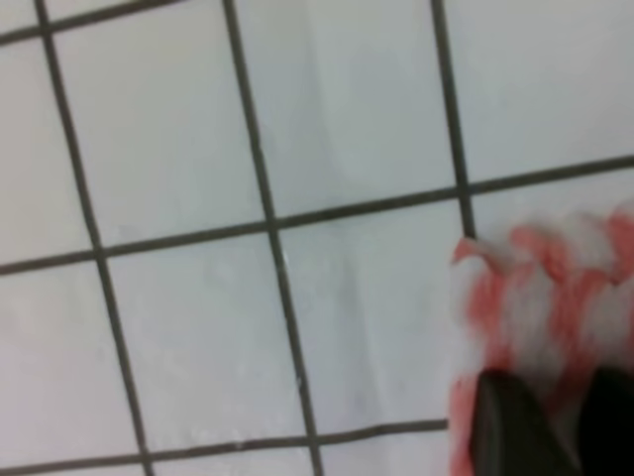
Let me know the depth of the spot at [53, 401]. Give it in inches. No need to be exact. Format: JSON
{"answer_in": 5}
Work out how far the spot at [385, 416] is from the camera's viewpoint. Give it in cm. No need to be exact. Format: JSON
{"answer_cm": 13}
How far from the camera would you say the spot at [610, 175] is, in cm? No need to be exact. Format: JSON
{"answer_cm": 12}
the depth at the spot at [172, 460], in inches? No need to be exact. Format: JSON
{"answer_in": 5}
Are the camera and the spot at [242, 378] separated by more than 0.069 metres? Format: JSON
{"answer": true}
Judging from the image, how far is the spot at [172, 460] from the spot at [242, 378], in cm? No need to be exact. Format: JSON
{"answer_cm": 3}
